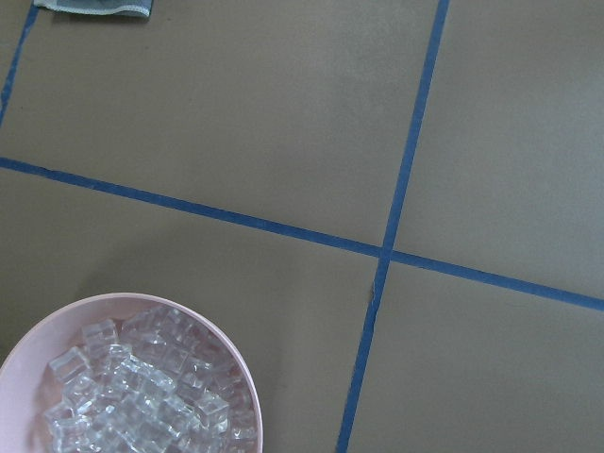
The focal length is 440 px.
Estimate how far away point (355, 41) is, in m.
0.431
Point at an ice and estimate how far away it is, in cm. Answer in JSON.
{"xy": [70, 363], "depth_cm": 36.1}
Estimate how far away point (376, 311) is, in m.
0.404
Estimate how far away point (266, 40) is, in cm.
43.4
